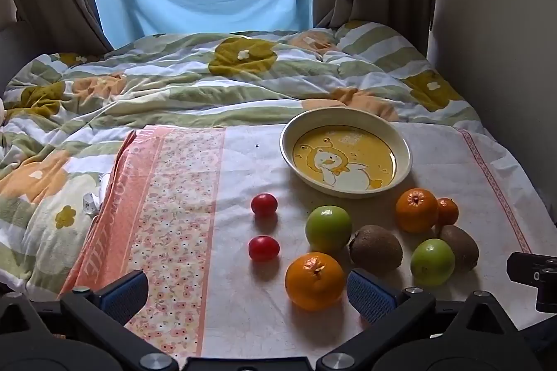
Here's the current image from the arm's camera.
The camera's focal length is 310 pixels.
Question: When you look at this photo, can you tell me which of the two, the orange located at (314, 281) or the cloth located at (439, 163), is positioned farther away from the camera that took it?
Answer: cloth

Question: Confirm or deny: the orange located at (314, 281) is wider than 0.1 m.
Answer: Nope.

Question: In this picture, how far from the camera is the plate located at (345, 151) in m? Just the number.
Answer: 0.468

